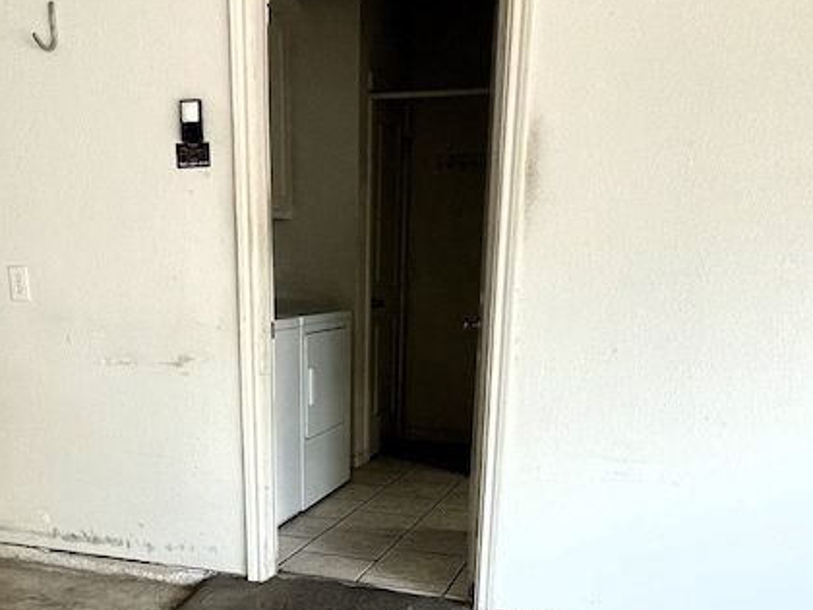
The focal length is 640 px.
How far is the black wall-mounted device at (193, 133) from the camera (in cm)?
203.1
